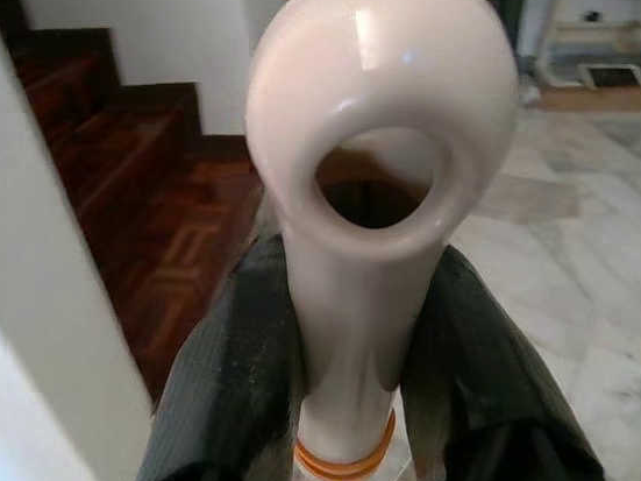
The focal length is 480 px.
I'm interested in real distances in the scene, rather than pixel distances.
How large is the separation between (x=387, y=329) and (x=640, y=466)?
0.99 m

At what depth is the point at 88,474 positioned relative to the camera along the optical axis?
1.978 ft

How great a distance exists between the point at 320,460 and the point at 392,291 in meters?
0.06

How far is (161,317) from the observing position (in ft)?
2.86

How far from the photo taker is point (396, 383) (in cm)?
8.3

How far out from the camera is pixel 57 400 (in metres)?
0.53

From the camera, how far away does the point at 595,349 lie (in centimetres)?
100.1

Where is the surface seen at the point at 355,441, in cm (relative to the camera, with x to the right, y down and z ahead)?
(0.7, 4.2, 10.1)

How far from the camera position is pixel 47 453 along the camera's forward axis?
0.58 metres

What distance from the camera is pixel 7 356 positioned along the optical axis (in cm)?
47.5

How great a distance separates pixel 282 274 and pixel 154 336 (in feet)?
2.71

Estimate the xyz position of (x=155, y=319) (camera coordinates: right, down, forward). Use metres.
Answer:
(-0.303, 0.145, 0.865)

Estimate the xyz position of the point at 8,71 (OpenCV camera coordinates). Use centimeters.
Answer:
(-29.9, -16.2, 43.9)

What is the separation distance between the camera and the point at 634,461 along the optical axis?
829 mm

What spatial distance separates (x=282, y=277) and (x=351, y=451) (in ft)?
0.16

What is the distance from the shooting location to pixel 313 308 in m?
0.07

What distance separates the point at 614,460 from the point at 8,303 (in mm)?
943
